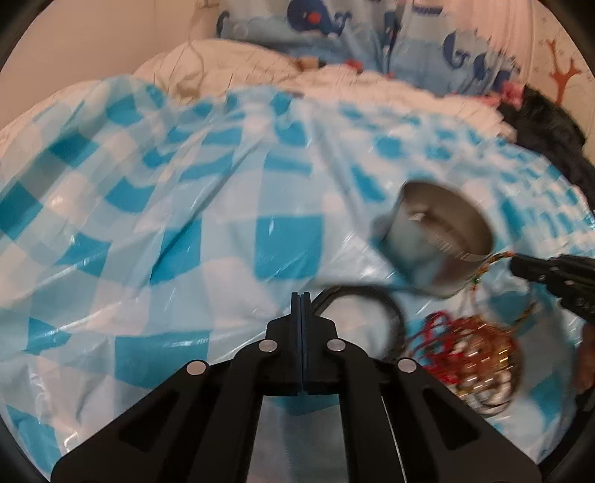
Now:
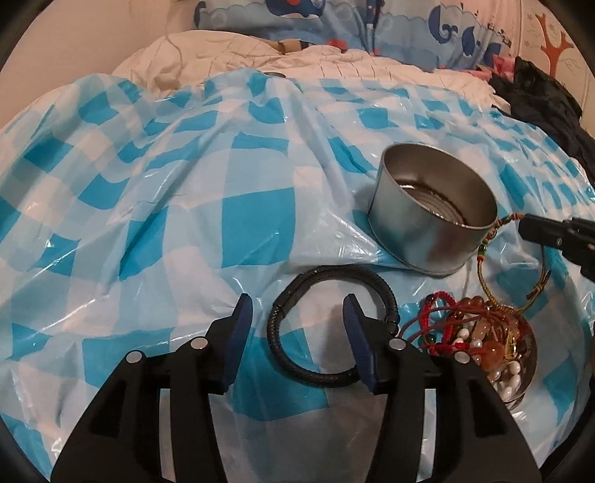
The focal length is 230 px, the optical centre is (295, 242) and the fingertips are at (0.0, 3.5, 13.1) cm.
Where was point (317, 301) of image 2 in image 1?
[339, 314]
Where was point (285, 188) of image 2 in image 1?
[312, 212]
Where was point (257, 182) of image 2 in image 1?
[286, 204]
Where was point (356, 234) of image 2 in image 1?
[374, 258]
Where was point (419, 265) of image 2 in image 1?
[425, 288]
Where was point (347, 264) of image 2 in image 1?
[366, 284]
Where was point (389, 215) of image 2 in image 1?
[402, 244]
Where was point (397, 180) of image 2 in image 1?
[411, 210]
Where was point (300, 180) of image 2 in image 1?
[327, 205]
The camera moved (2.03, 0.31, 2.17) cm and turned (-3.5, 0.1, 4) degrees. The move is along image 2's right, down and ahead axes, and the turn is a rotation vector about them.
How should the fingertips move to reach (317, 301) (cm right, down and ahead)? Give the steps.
Match in image 1: (339, 314)
Lens distortion: small
With the camera's turn undone = (339, 314) rotated by (3.5, -0.1, -4) degrees = (342, 296)
Disparity in x = 342 - 317 = 25 px
Pixels from centre = 342 - 295 = 47 px
Depth = (focal length × move right - pixels from centre × move ahead) / disparity = (230 × 2.03 - 47 × 2.17) / 25 = (466.9 - 101.99) / 25 = 364.91 / 25 = 14.6 cm
Right of the camera ≈ 1.4 cm
Down from the camera ≈ 3.9 cm
From the fingertips = (right, down, depth) - fingertips = (1.4, 3.9, 14.6) - (0.0, 3.5, 13.1) = (1.4, 0.4, 1.5) cm
Between the fingers? maybe
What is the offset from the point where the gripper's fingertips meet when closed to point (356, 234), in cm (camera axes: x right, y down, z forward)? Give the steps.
Match in image 1: (374, 258)
Lens distortion: too large to triangulate
Depth by eye ≈ 15.1 cm
Right of the camera = (x - centre x) × depth / focal length = (356 - 295) × 15.1 / 230 = 4.0 cm
Down from the camera = (y - centre y) × depth / focal length = (234 - 242) × 15.1 / 230 = -0.5 cm
From the fingertips = (right, down, depth) - fingertips = (4.0, -0.5, 15.1) - (0.0, 3.5, 13.1) = (4.0, -4.0, 2.0) cm
Between the fingers? no
